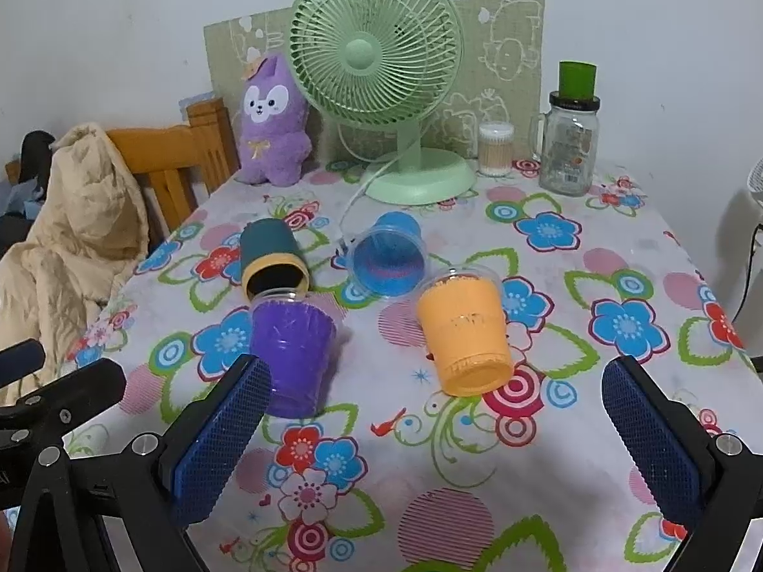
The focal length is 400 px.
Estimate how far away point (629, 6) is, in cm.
51.2
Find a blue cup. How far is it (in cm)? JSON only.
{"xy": [387, 259], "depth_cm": 41.5}
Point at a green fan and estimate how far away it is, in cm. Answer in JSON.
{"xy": [376, 40], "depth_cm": 38.8}
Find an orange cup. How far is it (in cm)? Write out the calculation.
Location: (459, 308)
Edge pixels: (425, 337), (505, 324)
Apparent size = sqrt((505 - 425)^2 + (337 - 324)^2) = 81 px
True size: about 6.0 cm
Depth = focal length * true size / apparent size = 400 * 6.0 / 81 = 29.6 cm
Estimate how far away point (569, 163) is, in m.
0.523
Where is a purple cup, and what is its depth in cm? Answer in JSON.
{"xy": [294, 334], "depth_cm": 26.5}
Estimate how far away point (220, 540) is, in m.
0.178
